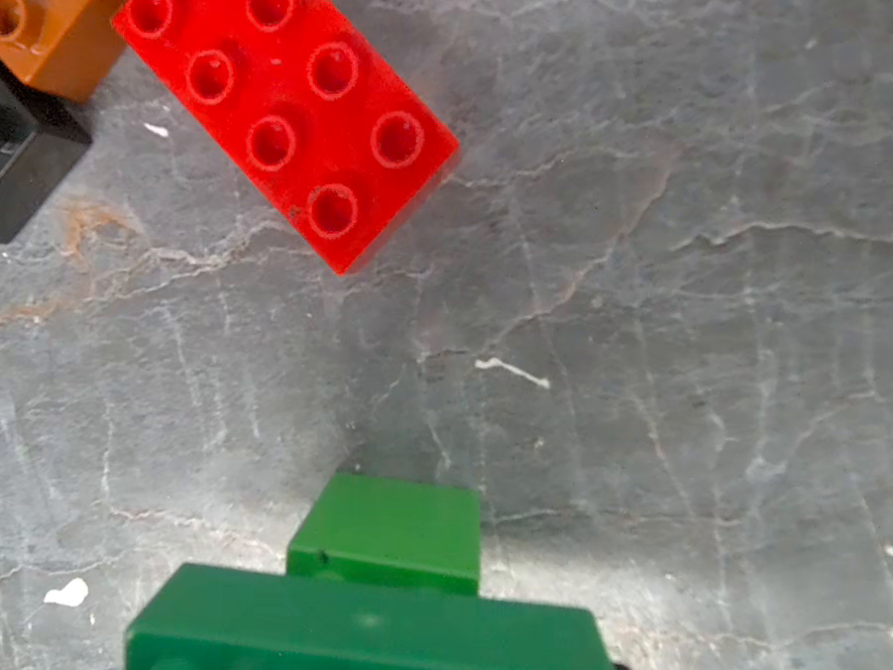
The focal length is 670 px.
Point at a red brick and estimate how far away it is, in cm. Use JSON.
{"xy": [282, 78], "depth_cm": 12.3}
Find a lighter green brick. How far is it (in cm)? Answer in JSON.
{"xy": [388, 536], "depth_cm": 12.2}
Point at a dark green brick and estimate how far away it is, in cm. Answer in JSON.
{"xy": [365, 634], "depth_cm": 8.7}
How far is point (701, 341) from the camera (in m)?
0.131
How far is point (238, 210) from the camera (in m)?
0.146
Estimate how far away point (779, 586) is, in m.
0.133
